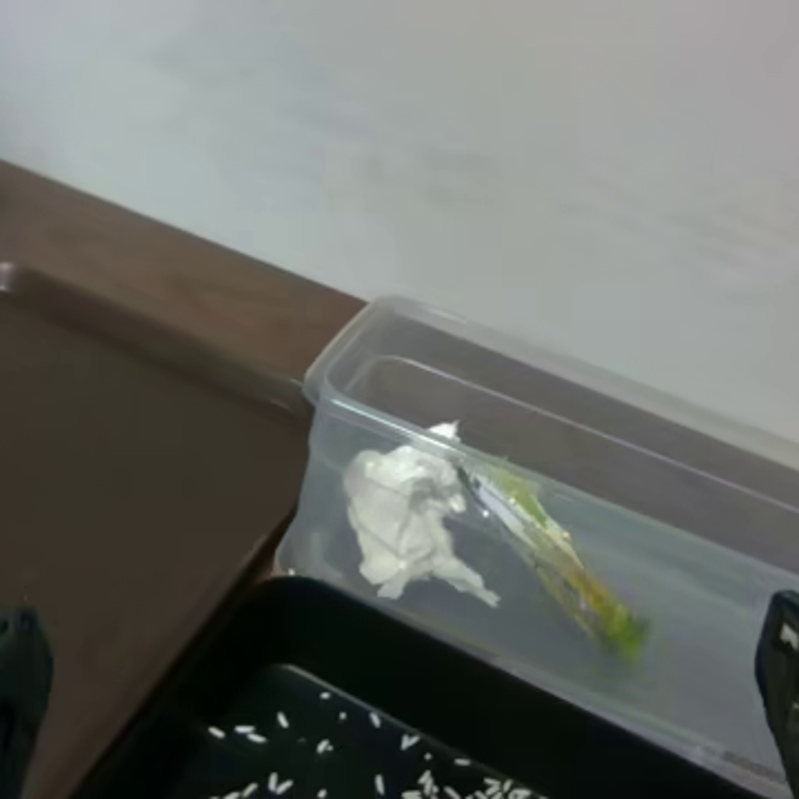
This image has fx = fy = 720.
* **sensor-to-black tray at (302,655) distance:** 28.9 cm
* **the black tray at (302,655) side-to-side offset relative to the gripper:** 3.5 cm left
